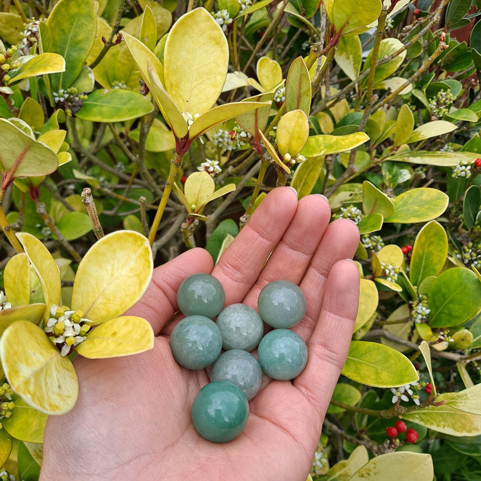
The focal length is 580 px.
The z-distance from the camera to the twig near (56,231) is 284 mm.
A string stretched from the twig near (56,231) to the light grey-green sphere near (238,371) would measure 112 mm.
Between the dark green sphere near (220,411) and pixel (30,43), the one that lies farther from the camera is pixel (30,43).
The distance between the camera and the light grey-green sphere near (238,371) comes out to 255 mm.
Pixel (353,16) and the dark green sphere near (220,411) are 171 mm apart.
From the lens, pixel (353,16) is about 240 mm away.
